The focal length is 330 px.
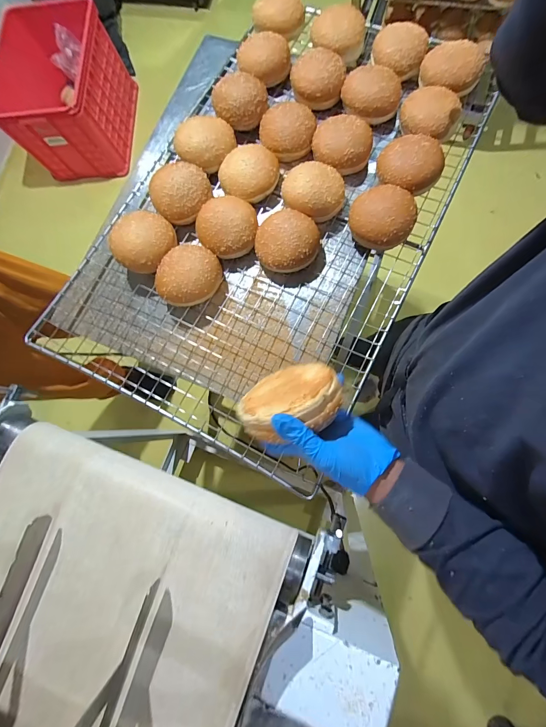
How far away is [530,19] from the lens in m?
0.18

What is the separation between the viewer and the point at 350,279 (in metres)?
0.54

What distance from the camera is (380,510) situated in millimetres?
306

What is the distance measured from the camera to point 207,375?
557 millimetres

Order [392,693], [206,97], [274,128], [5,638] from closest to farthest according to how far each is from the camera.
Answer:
1. [392,693]
2. [5,638]
3. [274,128]
4. [206,97]

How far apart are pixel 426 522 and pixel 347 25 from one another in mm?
830

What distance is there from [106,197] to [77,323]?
50.43 inches

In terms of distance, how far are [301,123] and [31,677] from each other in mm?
846

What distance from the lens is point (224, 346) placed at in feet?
1.83

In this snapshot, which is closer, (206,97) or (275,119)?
(275,119)

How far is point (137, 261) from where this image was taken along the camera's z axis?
1.818 ft

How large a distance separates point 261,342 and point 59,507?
1.121ft

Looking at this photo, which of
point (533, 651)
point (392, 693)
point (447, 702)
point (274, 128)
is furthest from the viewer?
point (447, 702)

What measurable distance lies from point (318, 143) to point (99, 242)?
0.42 meters

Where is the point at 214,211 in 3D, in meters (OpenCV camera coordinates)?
(-0.093, -0.256, 0.547)

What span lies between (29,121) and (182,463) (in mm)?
1488

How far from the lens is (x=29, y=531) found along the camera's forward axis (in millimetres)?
383

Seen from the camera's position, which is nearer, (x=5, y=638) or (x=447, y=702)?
(x=5, y=638)

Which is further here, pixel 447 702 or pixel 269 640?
pixel 447 702

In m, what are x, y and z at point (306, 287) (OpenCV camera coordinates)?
(0.061, -0.132, 0.551)

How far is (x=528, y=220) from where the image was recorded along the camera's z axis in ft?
4.58

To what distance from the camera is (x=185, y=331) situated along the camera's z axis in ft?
1.88

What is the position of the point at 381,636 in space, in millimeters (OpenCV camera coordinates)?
(128, 312, 380)
